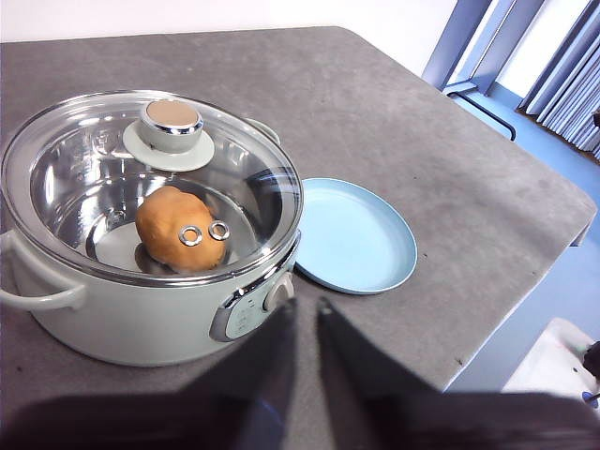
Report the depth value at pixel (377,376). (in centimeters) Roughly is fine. 8 centimeters.
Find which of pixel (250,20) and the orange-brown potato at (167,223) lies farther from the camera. Pixel (250,20).
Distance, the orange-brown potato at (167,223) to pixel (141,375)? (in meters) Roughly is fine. 0.14 meters.
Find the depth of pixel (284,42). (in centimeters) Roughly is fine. 99 centimeters.
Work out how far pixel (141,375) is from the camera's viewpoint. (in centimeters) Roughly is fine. 38 centimeters.
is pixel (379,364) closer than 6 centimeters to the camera No.
